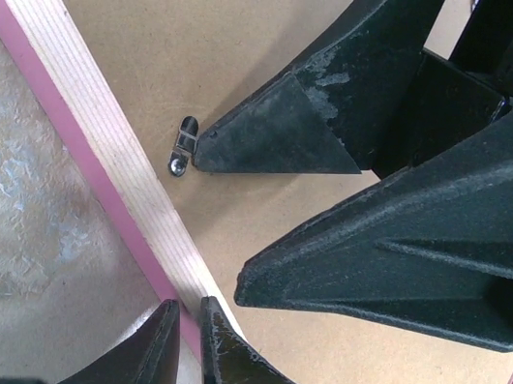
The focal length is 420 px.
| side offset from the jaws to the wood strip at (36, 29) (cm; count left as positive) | 4 |
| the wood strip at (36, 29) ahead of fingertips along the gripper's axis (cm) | 4 |
